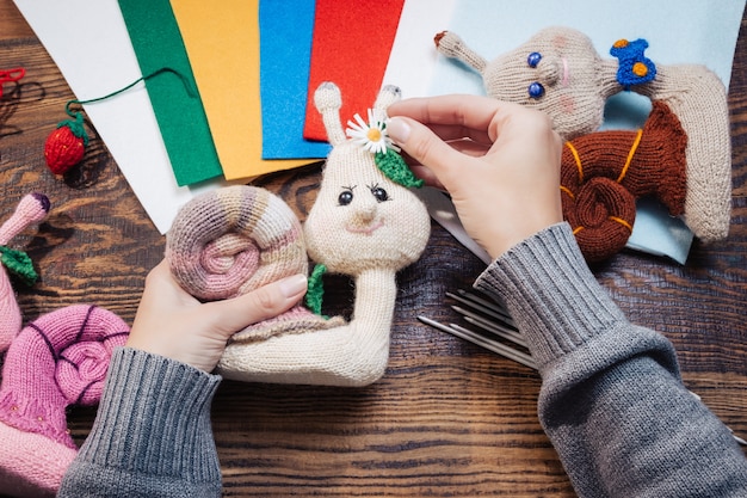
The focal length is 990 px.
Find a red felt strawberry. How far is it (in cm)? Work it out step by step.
Position in the image: (66, 145)
Edges: (53, 172), (80, 114)
Size in pixels = √((80 - 53)² + (172 - 114)²) = 64 px
Real size ≈ 4.9 cm
Distance from the camera = focal length × real size / size in pixels = 990 × 4.9 / 64 = 75.8 cm
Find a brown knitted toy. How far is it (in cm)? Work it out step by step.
Position in the image: (588, 90)
Edges: (443, 32), (729, 164)
Size in pixels = √((729 - 443)² + (164 - 32)²) = 315 px
Real size ≈ 23.0 cm
Distance from the camera = focal length × real size / size in pixels = 990 × 23.0 / 315 = 72.3 cm
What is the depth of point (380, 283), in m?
0.69
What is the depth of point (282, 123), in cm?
76.9
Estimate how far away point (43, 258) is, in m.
0.75
